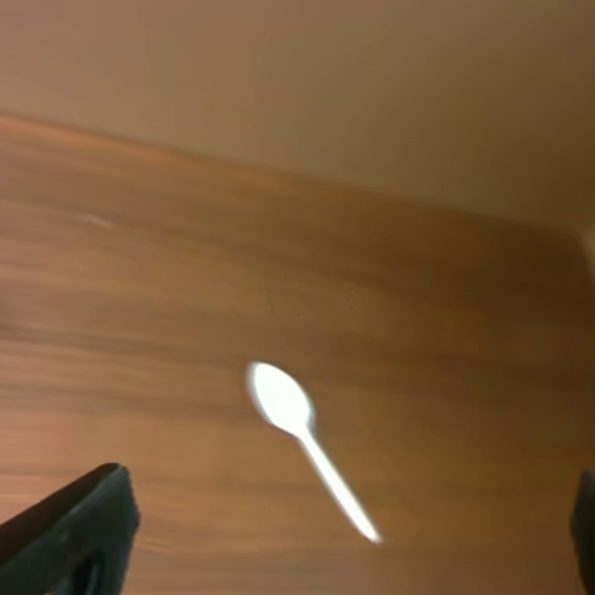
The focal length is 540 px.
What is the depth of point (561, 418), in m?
0.578
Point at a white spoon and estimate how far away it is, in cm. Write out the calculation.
Position in the image: (281, 399)
Opposite edges: (255, 362), (374, 540)
Size in pixels = sqrt((374 - 255)**2 + (540 - 362)**2) = 214 px
Physical size ~ 18.1 cm
Distance = focal length * physical size / size in pixels = 540 * 18.1 / 214 = 45.7 cm
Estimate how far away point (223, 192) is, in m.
0.560
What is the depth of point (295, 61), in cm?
47.8
